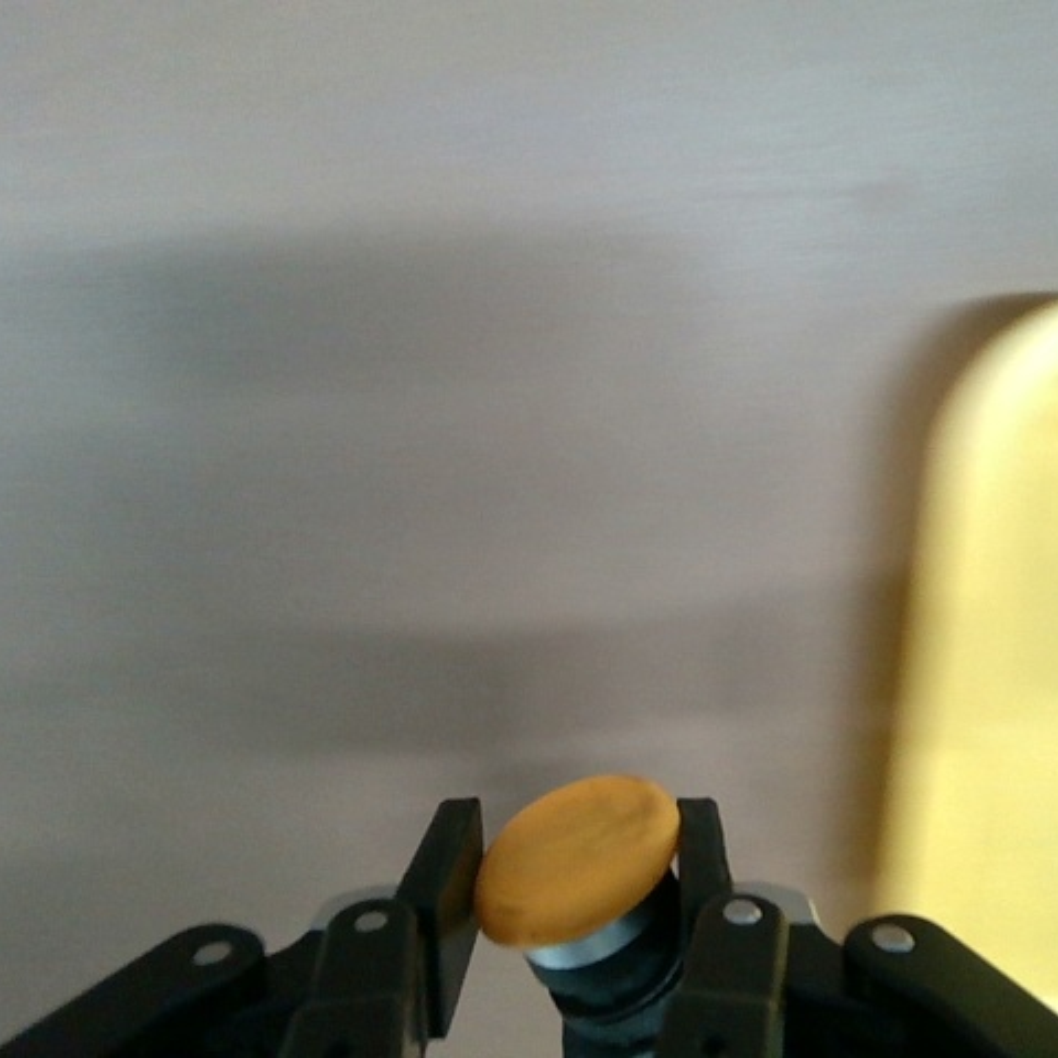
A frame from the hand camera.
1. Width across the yellow button, please. Measure in centimetres. Number only.
3.6
2. distance camera the yellow button
Measure in centimetres. Number only.
13.5
